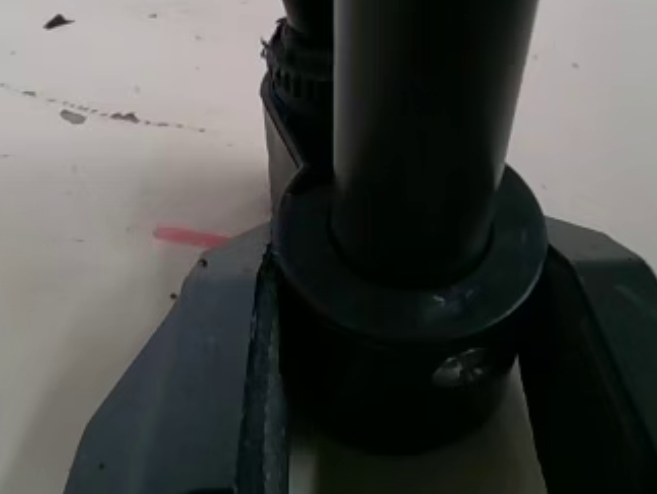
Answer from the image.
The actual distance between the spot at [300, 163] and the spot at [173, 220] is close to 0.03 metres.
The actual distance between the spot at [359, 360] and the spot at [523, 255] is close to 0.02 metres.
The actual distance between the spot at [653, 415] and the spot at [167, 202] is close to 0.07 metres.
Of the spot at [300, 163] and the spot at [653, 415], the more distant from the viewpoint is the spot at [300, 163].
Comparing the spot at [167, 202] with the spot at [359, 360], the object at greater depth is the spot at [167, 202].
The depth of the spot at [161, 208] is 0.12 metres.
